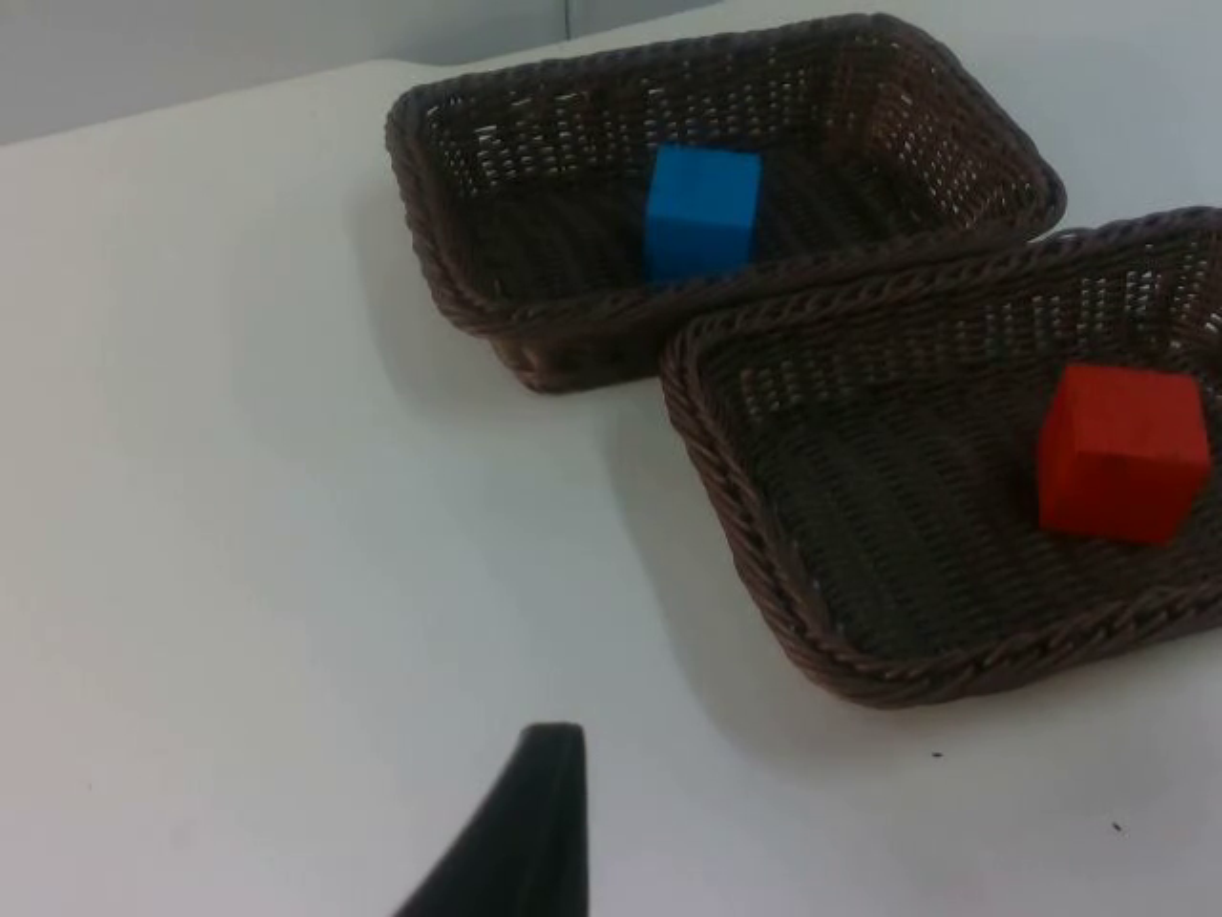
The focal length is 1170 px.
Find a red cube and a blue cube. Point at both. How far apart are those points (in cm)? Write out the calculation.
Red cube: pixel (1121, 438), depth ≈ 44.9 cm
Blue cube: pixel (707, 190), depth ≈ 54.1 cm
Offset in the image plane ≈ 19.1 cm
Depth offset = 54.1 − 44.9 = 9.2 cm
Distance = √(offset in the image plane² + depth offset²) = √(19.1² + 9.2²) = 21.2 cm
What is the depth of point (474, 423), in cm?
53.9
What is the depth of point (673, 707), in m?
0.445
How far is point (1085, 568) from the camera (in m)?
0.472
